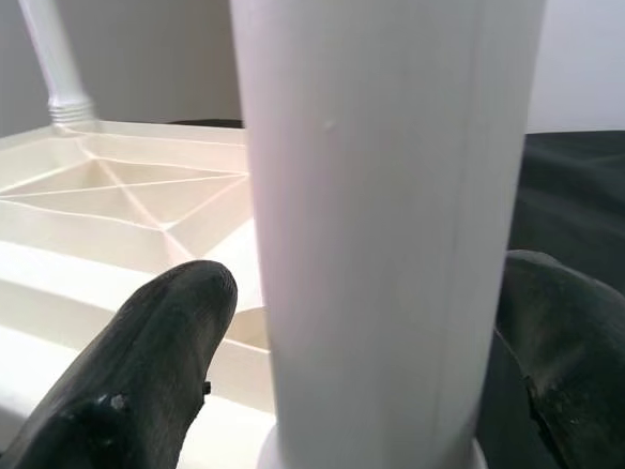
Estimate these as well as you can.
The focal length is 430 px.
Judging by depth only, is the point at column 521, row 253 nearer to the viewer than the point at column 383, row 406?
No
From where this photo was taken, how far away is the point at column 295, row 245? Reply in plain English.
It's about 61 mm away.
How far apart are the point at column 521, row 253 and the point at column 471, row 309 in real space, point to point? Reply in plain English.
Just about 33 mm.
